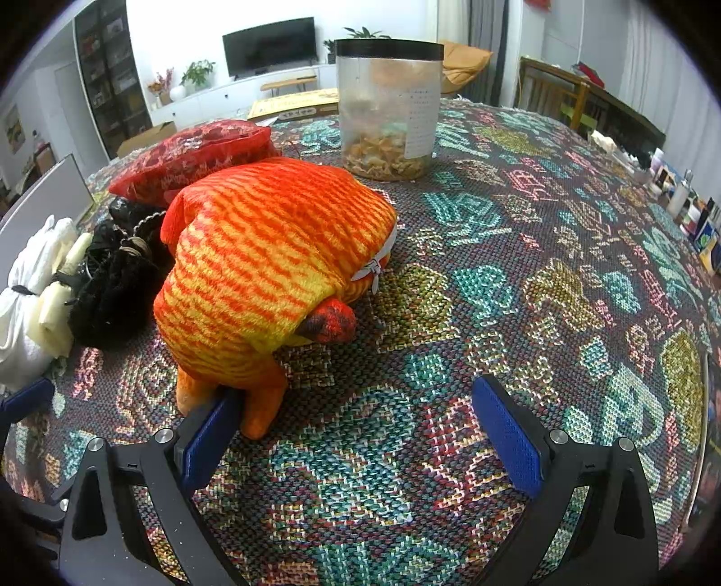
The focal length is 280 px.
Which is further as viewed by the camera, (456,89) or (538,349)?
(456,89)

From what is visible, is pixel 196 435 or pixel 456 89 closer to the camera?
pixel 196 435

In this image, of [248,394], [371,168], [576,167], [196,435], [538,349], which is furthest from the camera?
[576,167]

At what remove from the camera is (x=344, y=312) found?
0.253 ft

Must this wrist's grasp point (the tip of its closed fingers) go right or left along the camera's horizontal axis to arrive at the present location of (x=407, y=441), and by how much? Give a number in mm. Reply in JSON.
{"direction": "right", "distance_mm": 20}

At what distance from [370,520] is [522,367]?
0.10 m

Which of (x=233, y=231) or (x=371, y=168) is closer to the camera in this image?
(x=233, y=231)

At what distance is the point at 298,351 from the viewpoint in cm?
12.8

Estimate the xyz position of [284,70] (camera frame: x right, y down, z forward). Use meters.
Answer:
(-0.680, -2.160, 1.923)

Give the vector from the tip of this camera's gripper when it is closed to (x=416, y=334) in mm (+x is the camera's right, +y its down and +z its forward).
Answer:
(28, -19, 2)

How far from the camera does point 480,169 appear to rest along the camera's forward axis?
23.5cm

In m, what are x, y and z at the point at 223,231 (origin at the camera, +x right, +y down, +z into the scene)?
(-0.036, -0.018, 0.069)

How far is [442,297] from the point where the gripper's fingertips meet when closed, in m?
0.06

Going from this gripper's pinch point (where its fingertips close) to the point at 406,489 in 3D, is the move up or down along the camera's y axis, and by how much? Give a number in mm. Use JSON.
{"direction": "down", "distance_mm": 38}

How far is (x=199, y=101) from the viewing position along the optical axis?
76.87 inches

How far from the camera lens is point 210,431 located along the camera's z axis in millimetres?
73

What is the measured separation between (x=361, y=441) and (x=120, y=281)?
0.514ft

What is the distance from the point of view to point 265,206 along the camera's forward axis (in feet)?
0.24

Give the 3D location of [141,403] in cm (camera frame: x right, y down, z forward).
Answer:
(-11.5, 5.6, 10.9)

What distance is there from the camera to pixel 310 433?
0.10 metres

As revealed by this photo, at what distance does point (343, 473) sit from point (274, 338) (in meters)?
0.07

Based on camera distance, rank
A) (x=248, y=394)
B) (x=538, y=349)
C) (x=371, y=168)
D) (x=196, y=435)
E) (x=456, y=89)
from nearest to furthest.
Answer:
(x=196, y=435)
(x=248, y=394)
(x=538, y=349)
(x=371, y=168)
(x=456, y=89)

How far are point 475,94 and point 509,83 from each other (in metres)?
0.35

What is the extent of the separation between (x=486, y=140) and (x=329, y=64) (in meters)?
2.68

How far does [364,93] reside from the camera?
166mm

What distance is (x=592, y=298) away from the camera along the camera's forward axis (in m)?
0.14

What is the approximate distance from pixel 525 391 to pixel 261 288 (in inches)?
4.73
